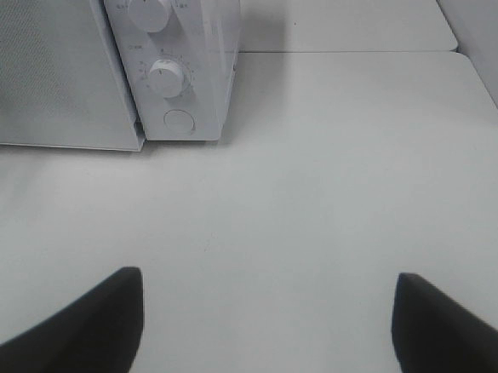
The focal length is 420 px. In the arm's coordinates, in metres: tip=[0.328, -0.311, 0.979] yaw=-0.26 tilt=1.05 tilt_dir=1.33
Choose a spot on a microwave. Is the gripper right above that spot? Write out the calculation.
Microwave: at (183, 60)
Going straight down, the gripper lands: below the image
Offset right in the image ≈ -0.095 m
Offset up in the image ≈ 0.340 m
Image right, in the arm's axes = (cos(yaw), sin(yaw)) = (cos(-0.26), sin(-0.26)) = (0.966, -0.257)
Image up, in the arm's axes = (-sin(yaw), cos(yaw)) = (0.257, 0.966)
Move = offset right × image right + offset up × image up = -0.095 × (0.966, -0.257) + 0.340 × (0.257, 0.966) = (-0.004, 0.353) m
Target = tip + move = (0.328, -0.311) + (-0.004, 0.353) = (0.324, 0.042) m
Distance to move = √((-0.004)² + 0.353²) = 0.353 m
Lined up (within 0.02 m)? 0.353 ≥ 0.02, so no
